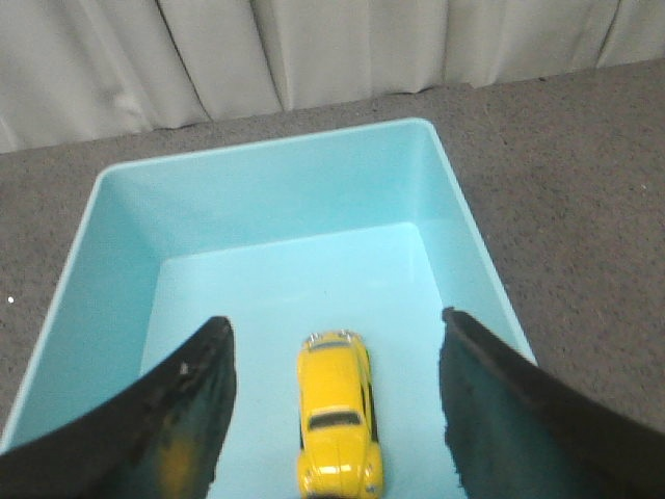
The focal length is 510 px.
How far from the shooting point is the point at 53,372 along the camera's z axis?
0.267 meters

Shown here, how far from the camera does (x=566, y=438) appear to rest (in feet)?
0.211

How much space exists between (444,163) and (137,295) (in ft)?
0.785

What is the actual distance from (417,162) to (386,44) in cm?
19.9

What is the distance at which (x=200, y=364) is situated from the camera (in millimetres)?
88

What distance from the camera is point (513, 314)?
0.804 ft

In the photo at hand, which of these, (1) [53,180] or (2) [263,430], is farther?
(1) [53,180]

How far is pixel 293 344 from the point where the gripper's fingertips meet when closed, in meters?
0.256

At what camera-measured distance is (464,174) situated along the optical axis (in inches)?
18.63

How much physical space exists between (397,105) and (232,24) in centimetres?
19.0

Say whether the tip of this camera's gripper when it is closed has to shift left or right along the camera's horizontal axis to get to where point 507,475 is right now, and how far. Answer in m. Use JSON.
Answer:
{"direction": "right", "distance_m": 0.026}

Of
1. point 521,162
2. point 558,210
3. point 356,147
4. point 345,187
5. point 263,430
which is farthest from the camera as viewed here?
point 521,162

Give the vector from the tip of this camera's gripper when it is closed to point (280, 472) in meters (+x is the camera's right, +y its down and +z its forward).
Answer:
(-0.031, 0.113, 0.193)

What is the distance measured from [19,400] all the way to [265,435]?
142mm

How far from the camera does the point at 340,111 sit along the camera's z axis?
564 mm

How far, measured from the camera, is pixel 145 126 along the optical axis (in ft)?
1.886

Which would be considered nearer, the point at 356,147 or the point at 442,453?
the point at 442,453

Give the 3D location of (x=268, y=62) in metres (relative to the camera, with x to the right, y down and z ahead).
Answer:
(-0.067, -0.172, 0.535)

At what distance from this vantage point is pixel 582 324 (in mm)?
354

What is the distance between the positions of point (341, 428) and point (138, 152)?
397mm

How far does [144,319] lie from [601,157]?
415 mm

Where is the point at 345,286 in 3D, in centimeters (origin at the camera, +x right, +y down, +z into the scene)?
(1.0, 4.5, 39.5)

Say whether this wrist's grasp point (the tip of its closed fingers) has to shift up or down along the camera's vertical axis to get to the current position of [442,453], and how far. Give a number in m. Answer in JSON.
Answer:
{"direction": "down", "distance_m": 0.100}

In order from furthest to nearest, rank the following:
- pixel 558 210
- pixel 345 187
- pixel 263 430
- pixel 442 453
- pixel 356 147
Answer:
pixel 558 210 → pixel 345 187 → pixel 356 147 → pixel 263 430 → pixel 442 453

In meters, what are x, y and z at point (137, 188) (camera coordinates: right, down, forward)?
(-0.143, -0.029, 0.376)

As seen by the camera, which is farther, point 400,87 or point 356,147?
point 400,87

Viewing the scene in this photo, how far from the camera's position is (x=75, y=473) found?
0.054 meters
